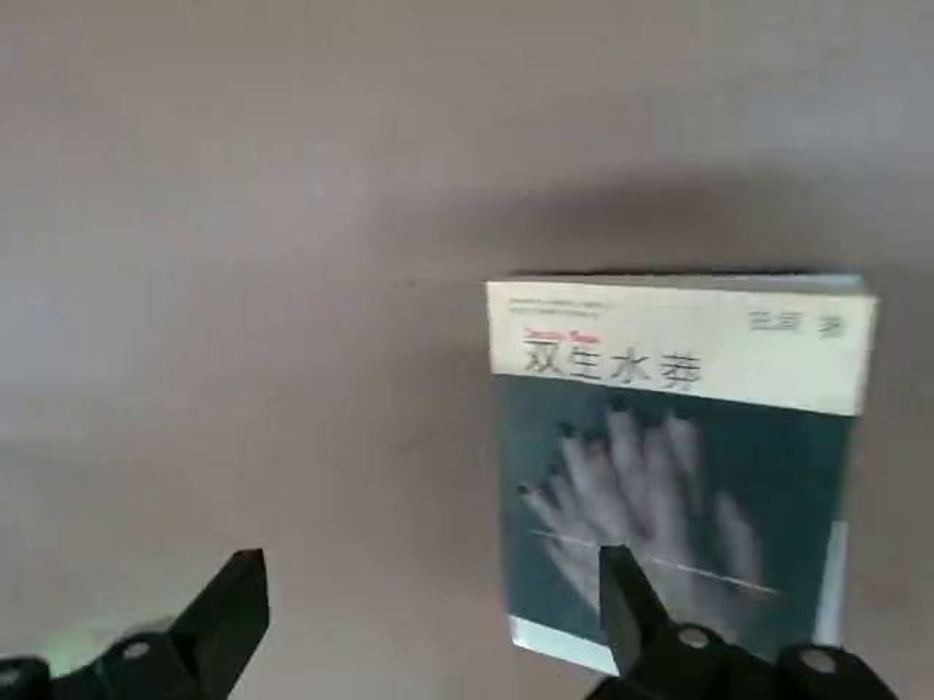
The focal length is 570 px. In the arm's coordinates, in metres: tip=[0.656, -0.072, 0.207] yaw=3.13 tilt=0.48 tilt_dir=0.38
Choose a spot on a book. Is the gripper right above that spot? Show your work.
Book: at (679, 409)
Where the gripper would land: (580, 382)
Error right in the picture ≈ 0.048 m
Error up in the picture ≈ -0.006 m
Picture right, in the arm's axes = (cos(yaw), sin(yaw)) = (cos(3.13), sin(3.13)) = (-1.000, 0.012)
Picture up, in the arm's axes = (-sin(yaw), cos(yaw)) = (-0.012, -1.000)
Move = error right × picture right + error up × picture up = 0.048 × (-1.000, 0.012) + (-0.006) × (-0.012, -1.000) = (-0.048, 0.007) m
New position = tip + move = (0.656, -0.072) + (-0.048, 0.007) = (0.608, -0.065) m
Distance to move = √((-0.048)² + 0.007²) = 0.049 m
Lined up (within 0.02 m)? 0.049 ≥ 0.02, so no
